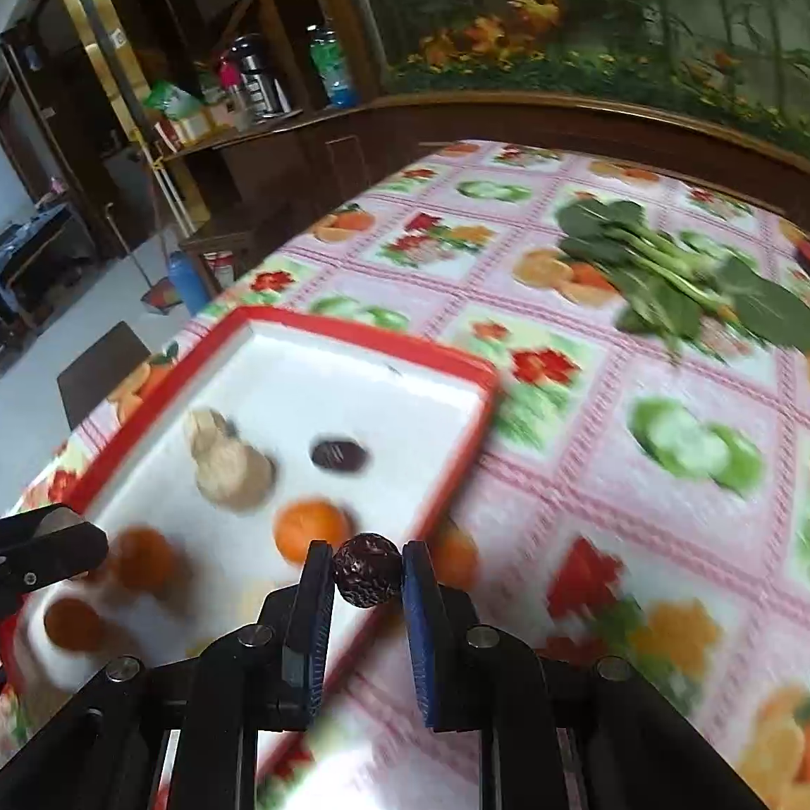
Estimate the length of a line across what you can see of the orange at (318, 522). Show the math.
Physical size: about 3.3 cm
Opposite edges: (275, 543), (342, 512)
Apparent size = sqrt((342 - 275)^2 + (543 - 512)^2) = 74 px
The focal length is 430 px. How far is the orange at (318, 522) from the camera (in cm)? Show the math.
Depth = focal length * physical size / apparent size = 430 * 3.3 / 74 = 19.2 cm
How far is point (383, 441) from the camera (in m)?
0.23
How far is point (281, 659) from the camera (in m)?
0.07
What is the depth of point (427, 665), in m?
0.07
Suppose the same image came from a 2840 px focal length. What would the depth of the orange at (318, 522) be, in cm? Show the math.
Depth = focal length * physical size / apparent size = 2840 * 3.3 / 74 = 126.6 cm
